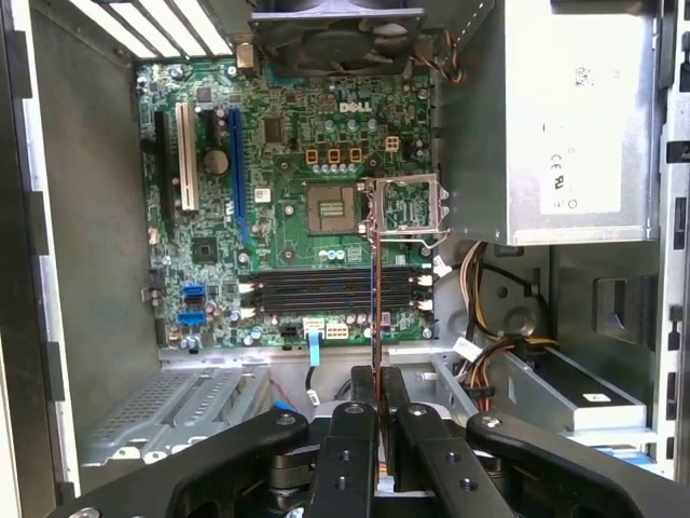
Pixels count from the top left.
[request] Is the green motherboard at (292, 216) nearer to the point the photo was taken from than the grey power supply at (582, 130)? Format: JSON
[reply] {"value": false}
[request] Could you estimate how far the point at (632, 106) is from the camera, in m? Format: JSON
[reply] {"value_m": 0.219}
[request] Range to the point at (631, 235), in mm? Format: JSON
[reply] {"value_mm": 227}
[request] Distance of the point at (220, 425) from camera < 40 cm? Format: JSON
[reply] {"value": true}
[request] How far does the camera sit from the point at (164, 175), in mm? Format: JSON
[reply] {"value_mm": 354}
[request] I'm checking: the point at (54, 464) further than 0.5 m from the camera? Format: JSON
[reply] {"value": false}
